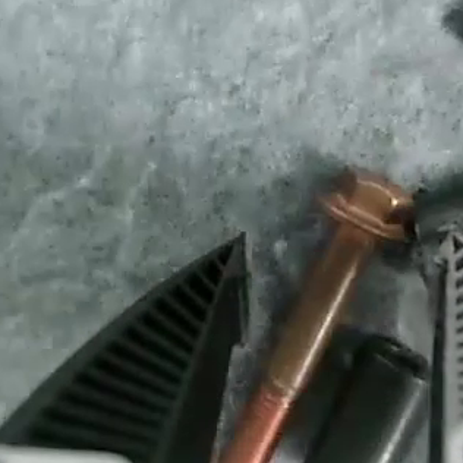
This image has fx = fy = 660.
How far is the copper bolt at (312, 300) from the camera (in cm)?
12.7
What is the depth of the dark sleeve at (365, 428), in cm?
11.2
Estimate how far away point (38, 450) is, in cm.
7.9
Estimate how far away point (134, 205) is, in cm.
12.0
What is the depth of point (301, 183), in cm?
11.9
